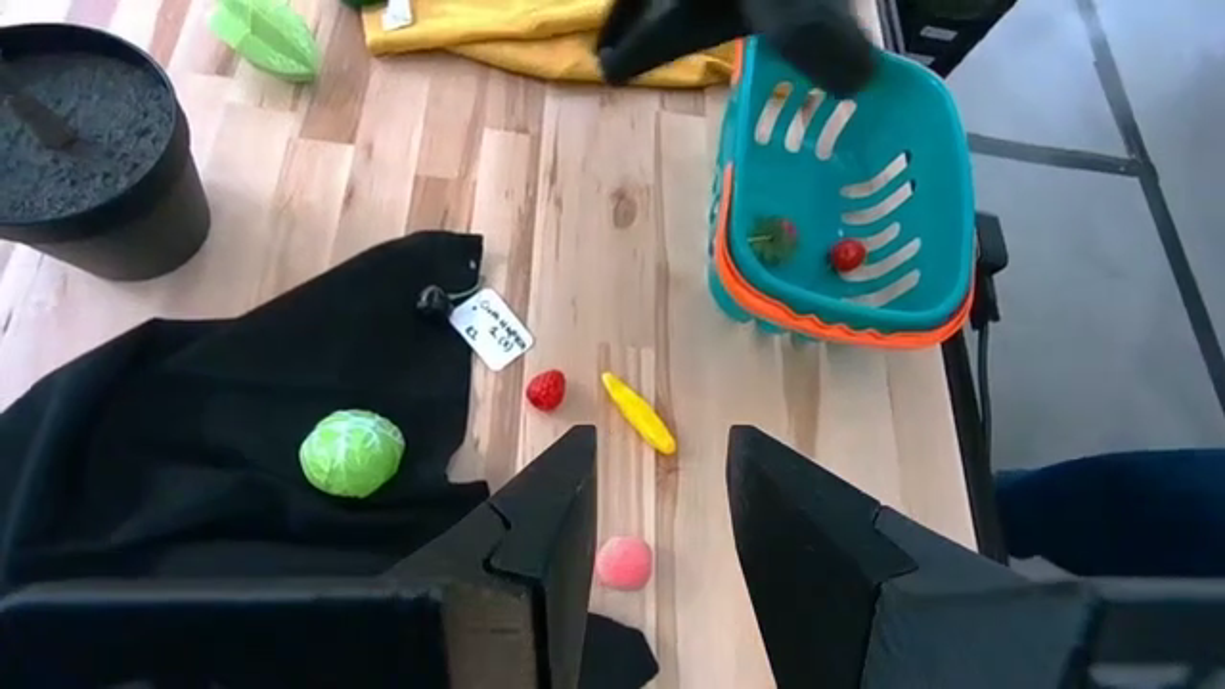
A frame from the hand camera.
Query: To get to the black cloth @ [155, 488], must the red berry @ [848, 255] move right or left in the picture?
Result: Left
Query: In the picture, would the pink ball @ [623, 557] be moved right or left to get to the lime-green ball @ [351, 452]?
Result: Left
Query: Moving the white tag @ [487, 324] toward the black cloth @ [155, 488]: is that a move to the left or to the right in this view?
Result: Left
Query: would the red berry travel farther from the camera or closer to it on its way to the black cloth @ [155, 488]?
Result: Closer
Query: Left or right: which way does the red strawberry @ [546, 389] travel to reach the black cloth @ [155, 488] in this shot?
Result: Left
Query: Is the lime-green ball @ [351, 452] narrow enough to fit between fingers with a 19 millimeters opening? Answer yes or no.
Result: No
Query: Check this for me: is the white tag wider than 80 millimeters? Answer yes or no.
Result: No
